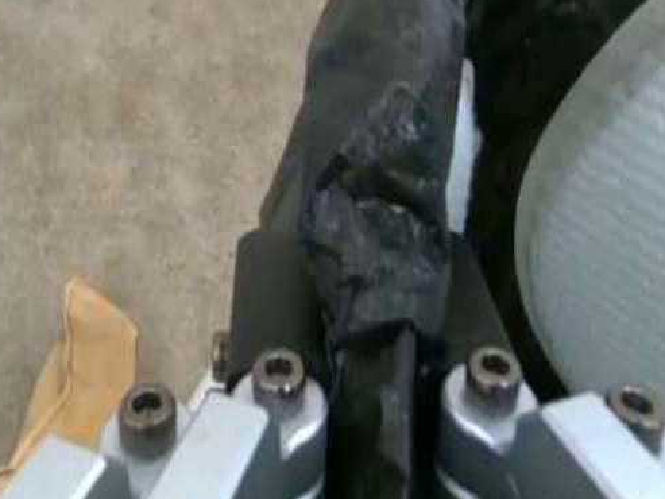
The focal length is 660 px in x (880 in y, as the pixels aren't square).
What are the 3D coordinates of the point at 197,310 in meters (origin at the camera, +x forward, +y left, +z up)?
(0.678, 0.140, -0.048)

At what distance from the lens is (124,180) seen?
74.0 cm

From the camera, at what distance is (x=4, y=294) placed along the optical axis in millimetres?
630

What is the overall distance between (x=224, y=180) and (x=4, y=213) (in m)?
0.244

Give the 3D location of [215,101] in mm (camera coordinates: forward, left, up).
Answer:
(840, 152, 143)

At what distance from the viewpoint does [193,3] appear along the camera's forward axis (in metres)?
0.931

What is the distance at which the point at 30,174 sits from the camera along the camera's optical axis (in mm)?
711

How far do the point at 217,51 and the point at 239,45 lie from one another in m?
0.034

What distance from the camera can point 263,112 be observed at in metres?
0.853

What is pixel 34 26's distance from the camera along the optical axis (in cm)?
83.0

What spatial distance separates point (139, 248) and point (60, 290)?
0.089 m

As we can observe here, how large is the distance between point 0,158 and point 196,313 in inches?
10.44

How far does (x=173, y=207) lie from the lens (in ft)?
2.420

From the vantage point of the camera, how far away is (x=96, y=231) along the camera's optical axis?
696mm

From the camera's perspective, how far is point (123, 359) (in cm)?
56.0

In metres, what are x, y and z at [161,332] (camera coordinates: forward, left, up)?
(0.655, 0.172, -0.062)
